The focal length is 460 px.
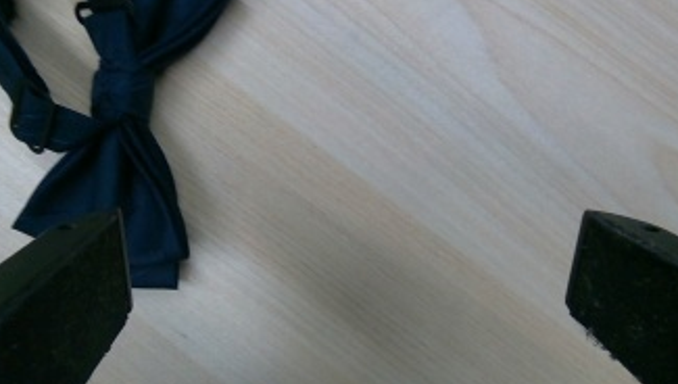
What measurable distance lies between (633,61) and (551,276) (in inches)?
2.91

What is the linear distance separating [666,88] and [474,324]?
0.320 ft

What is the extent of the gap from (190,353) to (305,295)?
0.043 meters

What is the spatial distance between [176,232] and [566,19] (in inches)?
5.53

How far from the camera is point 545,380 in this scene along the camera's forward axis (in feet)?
0.495

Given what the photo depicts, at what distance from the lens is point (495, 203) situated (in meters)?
0.150

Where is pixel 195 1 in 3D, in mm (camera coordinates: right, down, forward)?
(-45, -59, 138)

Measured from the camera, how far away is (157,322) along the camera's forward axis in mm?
145

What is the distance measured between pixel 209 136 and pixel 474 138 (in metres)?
0.086

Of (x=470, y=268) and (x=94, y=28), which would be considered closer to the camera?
(x=94, y=28)

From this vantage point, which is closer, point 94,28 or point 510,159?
point 94,28

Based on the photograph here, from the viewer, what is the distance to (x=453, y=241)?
149 mm

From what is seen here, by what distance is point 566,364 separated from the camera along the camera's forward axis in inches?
5.95

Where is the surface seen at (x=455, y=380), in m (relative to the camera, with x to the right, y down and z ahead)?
(0.038, 0.062, 0.150)

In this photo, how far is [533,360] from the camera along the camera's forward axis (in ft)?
0.494

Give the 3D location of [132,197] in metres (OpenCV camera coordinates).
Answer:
(-0.063, 0.002, 0.134)

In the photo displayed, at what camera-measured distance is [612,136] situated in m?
0.151

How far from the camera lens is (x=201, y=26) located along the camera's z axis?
14.0 cm

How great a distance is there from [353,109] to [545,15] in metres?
0.069

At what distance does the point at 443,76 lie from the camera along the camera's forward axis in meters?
0.149
